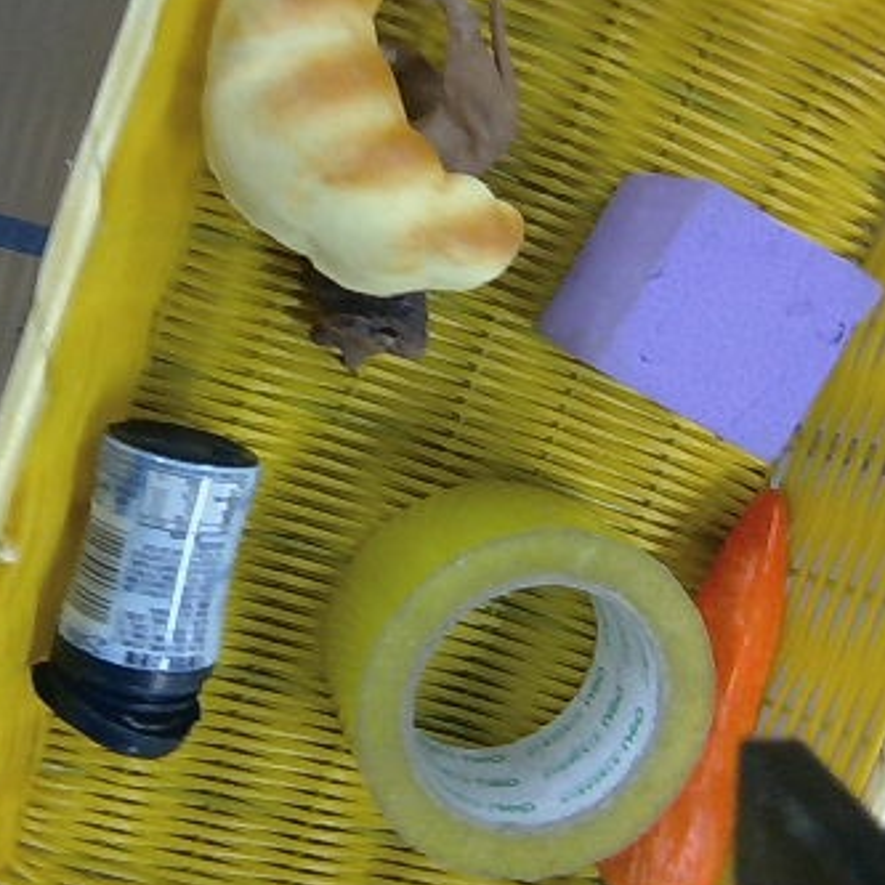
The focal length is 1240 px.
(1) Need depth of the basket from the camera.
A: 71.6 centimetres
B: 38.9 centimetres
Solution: B: 38.9 centimetres
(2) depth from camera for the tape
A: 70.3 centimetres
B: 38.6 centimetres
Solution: B: 38.6 centimetres
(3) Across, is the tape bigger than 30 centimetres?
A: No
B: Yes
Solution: A: No
